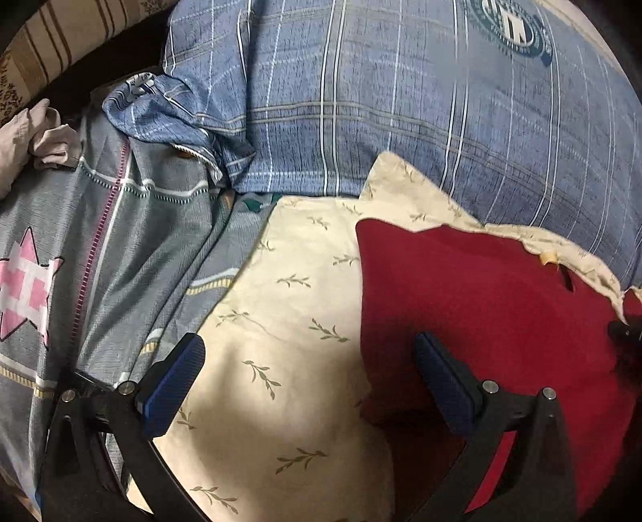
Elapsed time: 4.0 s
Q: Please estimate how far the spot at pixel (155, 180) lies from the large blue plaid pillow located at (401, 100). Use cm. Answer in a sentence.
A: The Euclidean distance from the spot at pixel (155, 180) to the large blue plaid pillow located at (401, 100) measures 27.4 cm.
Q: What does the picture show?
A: Two dark gripper jaws with blue pads reach over a pile of fabrics, including blue plaid, plain red, cream with a leafy sprig print, and grey with a pink star.
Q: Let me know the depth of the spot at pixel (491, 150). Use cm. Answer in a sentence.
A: The camera sees the spot at pixel (491, 150) at a depth of 20.2 cm.
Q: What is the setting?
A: It is a close-up of a pile of assorted fabrics that fills most of the view.
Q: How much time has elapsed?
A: 4.0 s
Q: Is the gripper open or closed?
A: It looks open.
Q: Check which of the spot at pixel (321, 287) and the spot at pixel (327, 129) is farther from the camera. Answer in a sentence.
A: In this photo, of the spot at pixel (321, 287) and the spot at pixel (327, 129), the more distant one is the spot at pixel (327, 129).
